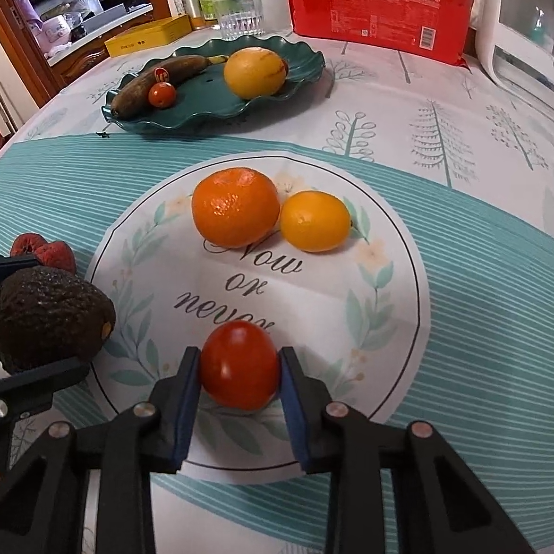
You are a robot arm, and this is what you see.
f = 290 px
### Let me check the distance from the dark green scalloped plate at [205, 96] to the glossy red tomato at [239, 373]. No need to be exact.
263 mm.

### Distance of the glossy red tomato at [239, 373] from the lens? No need to be exact.
104 mm.

### The glossy red tomato at [239, 373]: how wide? No need to be exact.
31 mm.

### which is nearer, the dark green scalloped plate or the smooth round yellow-orange fruit at [315, 222]
The smooth round yellow-orange fruit.

